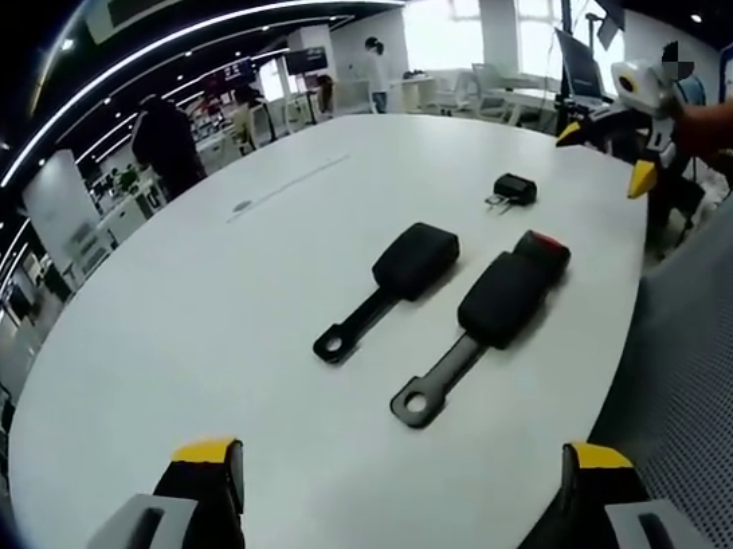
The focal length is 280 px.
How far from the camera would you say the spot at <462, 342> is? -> 19.5 cm
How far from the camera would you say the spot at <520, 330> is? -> 19.5 cm
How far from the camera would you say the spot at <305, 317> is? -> 25.0 cm
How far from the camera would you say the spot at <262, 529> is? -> 12.1 cm
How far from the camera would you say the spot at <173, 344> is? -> 26.2 cm
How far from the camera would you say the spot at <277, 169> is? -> 59.9 cm
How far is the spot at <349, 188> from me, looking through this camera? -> 42.9 cm
